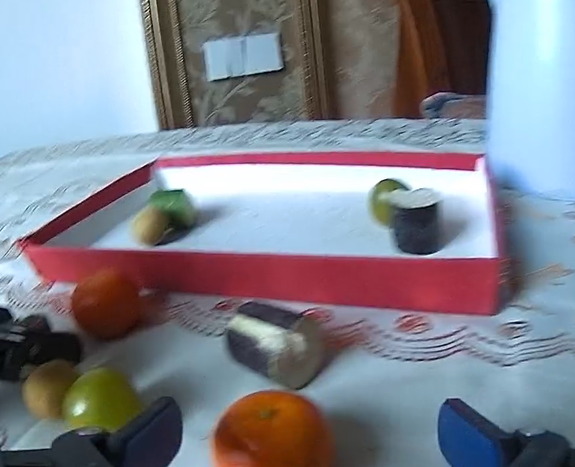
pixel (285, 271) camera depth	27 cm.
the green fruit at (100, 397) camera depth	19 cm.
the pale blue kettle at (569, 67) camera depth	36 cm.
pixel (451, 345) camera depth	23 cm.
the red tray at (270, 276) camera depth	28 cm.
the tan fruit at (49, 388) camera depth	20 cm.
